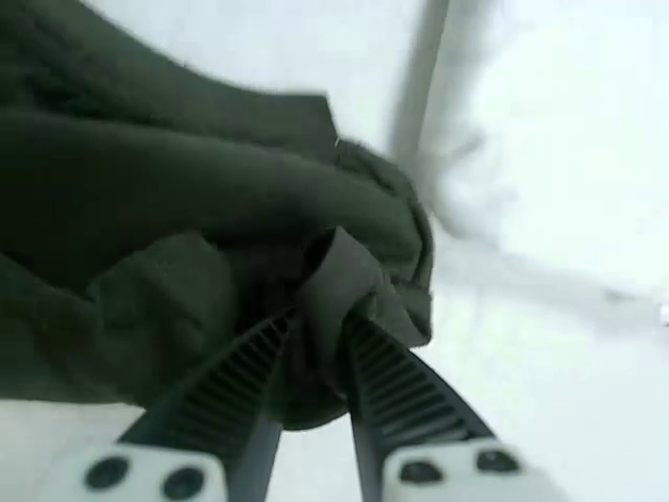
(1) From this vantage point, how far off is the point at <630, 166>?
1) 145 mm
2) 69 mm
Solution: 1
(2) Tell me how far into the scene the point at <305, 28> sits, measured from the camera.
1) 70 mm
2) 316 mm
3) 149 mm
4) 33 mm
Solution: 3
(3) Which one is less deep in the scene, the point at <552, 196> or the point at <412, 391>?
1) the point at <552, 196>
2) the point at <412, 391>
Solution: 2
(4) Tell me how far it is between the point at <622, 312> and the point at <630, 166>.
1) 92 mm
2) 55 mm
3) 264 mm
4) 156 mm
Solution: 2
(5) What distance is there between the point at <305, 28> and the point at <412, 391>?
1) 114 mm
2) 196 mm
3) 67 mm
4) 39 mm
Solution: 1
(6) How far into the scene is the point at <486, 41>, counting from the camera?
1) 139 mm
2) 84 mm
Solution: 1
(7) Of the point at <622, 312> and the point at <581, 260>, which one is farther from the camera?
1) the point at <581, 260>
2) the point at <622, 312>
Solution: 2
